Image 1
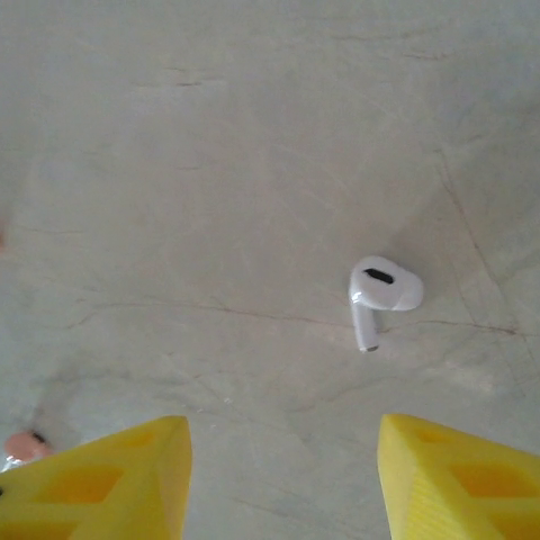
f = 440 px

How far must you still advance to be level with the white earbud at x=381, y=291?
Roughly 0.05m.

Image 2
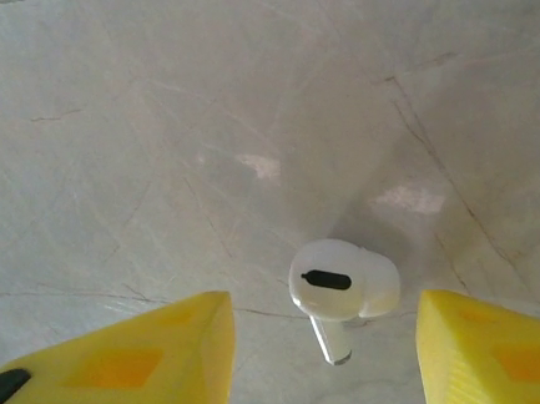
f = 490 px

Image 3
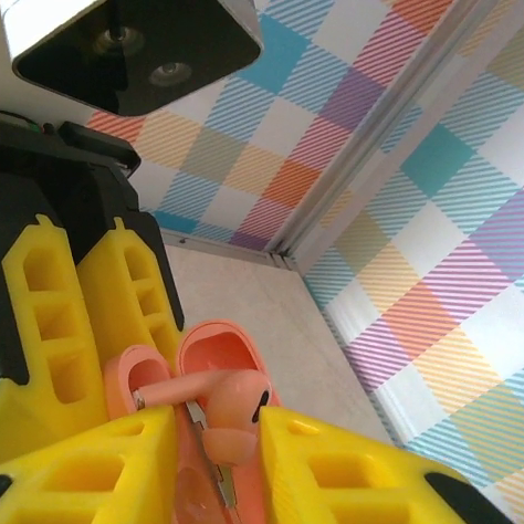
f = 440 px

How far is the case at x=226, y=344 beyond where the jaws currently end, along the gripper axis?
Roughly 0.03m.

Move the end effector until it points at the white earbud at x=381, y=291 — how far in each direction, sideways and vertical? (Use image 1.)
Right: 0.03m / up: 0.01m.

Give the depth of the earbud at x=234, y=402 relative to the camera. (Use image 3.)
Roughly 0.10m.

